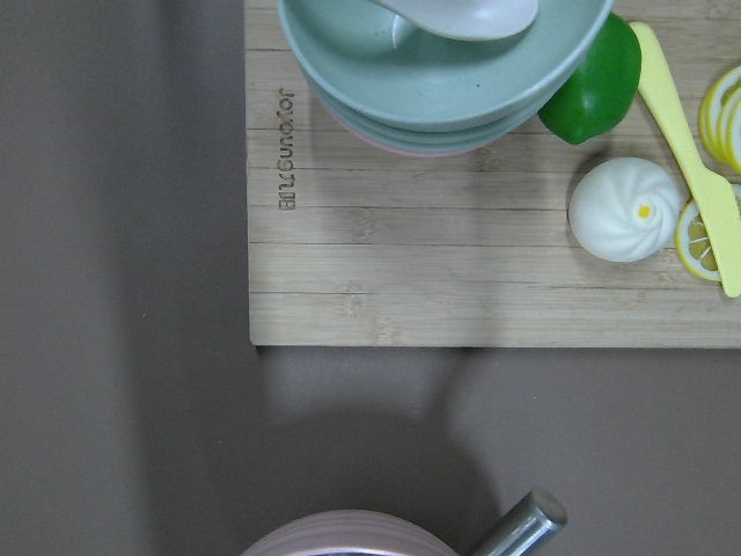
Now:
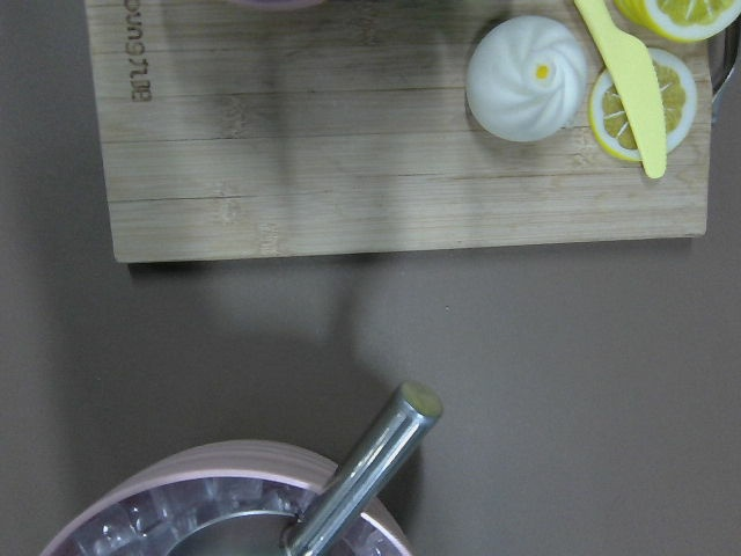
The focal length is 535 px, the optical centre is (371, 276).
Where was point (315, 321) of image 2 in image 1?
[416, 402]
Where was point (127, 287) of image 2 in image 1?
[254, 364]
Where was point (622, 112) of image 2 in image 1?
[705, 238]
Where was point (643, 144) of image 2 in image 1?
[724, 268]
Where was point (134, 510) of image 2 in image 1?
out of view
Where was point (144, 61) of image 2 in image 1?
[291, 176]
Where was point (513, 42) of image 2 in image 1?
[619, 183]
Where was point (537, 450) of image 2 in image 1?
[609, 530]
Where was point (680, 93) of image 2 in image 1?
out of view
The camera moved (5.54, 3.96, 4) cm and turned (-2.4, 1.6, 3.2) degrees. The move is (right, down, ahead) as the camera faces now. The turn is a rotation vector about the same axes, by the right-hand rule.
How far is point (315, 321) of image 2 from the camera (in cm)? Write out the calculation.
In image 1: (416, 402)
Lens distortion: small
Without the rotation = (416, 402) rotated by (2.4, -1.6, -3.2) degrees = (407, 376)
Disparity in x = 407 - 315 = 92 px
Pixels from centre = 407 - 371 = 36 px
Depth = (focal length · move right - pixels from centre · move ahead) / disparity = (535 · 5.54 - 36 · 4) / 92 = (2963.9 - 144) / 92 = 2819.9 / 92 = 30.7 cm
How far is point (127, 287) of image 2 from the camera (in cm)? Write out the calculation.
In image 1: (254, 364)
Lens distortion: small
Without the rotation = (254, 364) rotated by (2.4, -1.6, -3.2) degrees = (244, 348)
Disparity in x = 244 - 127 = 117 px
Pixels from centre = 244 - 371 = -127 px
Depth = (focal length · move right - pixels from centre · move ahead) / disparity = (535 · 5.54 - (-127) · 4) / 117 = (2963.9 - (-508)) / 117 = 3471.9 / 117 = 29.7 cm
